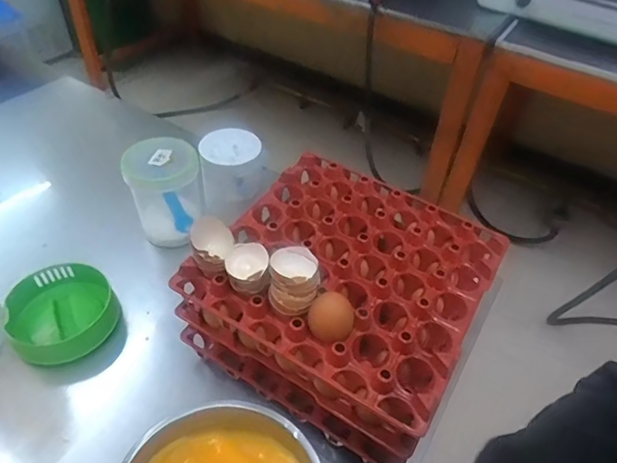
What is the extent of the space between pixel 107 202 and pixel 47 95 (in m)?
0.34

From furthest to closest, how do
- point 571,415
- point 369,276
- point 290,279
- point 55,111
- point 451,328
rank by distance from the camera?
1. point 55,111
2. point 369,276
3. point 451,328
4. point 290,279
5. point 571,415

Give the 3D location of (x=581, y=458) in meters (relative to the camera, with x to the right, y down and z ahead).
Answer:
(0.190, 0.158, 0.327)

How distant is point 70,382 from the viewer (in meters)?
0.56

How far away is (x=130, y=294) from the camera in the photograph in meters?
0.65

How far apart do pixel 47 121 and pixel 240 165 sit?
18.44 inches

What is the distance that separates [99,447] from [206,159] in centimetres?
38.0

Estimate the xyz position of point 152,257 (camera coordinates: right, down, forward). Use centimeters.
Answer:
(-23.7, 3.9, 71.1)

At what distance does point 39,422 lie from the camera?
0.53 meters

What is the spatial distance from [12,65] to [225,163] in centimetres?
82.9

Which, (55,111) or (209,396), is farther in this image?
(55,111)

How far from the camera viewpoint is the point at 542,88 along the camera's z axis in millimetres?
1435

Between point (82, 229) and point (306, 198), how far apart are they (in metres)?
0.37

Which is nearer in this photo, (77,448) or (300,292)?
(300,292)

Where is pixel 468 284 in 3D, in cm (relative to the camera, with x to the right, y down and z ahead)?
(18.6, 6.2, 54.4)

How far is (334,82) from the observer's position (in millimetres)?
2474

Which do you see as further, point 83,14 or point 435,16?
point 83,14

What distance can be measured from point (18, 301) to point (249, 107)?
7.625ft

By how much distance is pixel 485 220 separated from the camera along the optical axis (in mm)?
2109

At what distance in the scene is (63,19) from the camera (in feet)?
7.78

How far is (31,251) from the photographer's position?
0.69 meters

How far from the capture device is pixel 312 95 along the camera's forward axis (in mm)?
2676

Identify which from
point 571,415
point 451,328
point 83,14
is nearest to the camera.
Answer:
point 571,415
